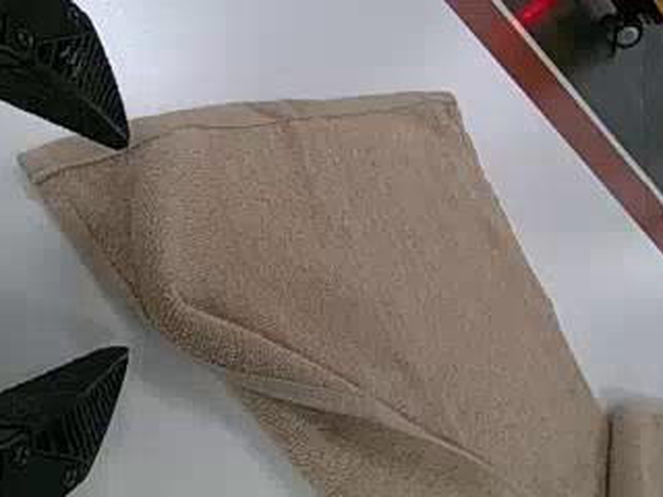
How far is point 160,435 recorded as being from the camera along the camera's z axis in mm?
193

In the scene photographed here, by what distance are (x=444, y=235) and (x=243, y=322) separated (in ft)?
0.579

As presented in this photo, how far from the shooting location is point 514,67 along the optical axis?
2.549 m

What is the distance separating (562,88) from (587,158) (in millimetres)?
490

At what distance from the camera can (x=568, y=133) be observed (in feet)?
8.865

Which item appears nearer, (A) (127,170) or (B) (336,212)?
(A) (127,170)

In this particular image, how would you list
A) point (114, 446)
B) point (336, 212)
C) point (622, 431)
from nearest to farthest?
1. point (114, 446)
2. point (336, 212)
3. point (622, 431)

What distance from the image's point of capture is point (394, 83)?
14.24 inches

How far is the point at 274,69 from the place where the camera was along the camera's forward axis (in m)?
0.292

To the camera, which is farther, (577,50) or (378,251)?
(577,50)

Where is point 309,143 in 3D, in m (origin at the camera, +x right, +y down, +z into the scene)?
(-0.015, -0.068, 0.290)

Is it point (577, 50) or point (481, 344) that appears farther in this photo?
point (577, 50)

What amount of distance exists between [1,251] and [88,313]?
4.3 cm

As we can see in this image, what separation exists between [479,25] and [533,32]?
0.675 m

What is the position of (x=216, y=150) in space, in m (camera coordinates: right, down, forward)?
(-0.065, -0.055, 0.248)

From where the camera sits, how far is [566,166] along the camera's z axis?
491 millimetres

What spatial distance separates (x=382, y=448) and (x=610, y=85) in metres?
3.994

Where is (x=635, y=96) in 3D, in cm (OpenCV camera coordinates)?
(238.7, -120.4, 367.7)

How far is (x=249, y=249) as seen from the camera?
0.805ft

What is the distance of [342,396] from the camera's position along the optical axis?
0.804 feet

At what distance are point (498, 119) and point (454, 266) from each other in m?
0.183

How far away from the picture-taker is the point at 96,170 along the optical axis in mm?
210

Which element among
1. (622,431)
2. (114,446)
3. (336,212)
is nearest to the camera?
(114,446)
